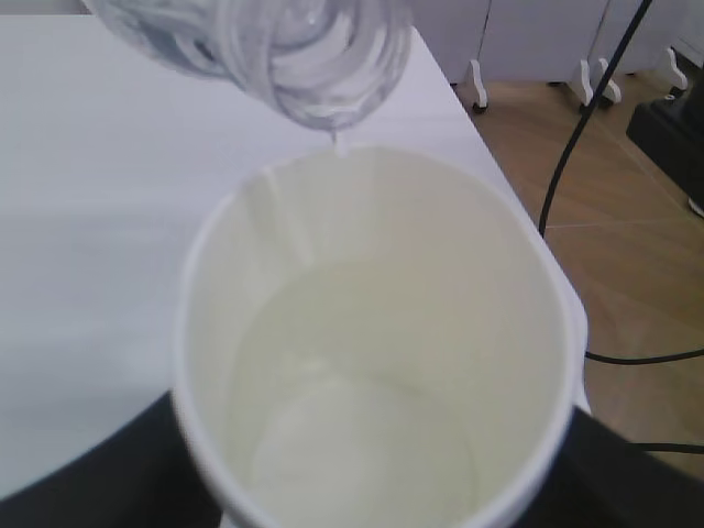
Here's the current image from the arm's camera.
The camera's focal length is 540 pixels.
which is deeper the wooden floor at <637, 275> or the cup at <373, 364>
Answer: The wooden floor
Camera distance of point <557, 490> (millimeters)?
Answer: 75 mm
80 mm: is point <334, 374> farther than that from the camera? (yes/no)
Answer: Yes
Which one is farther, camera-wise: point <668, 215> or point <585, 130>?
Answer: Point <585, 130>
Guess how far point <376, 414> is from the lens. Give it in millimeters.
Answer: 145 mm
Which one is more distant from the lens: point <91, 321> or point <619, 261>?
Answer: Point <619, 261>
What is the direct line distance between the wooden floor at <637, 275> and point <619, 261> (millimeters)?
Answer: 50 mm
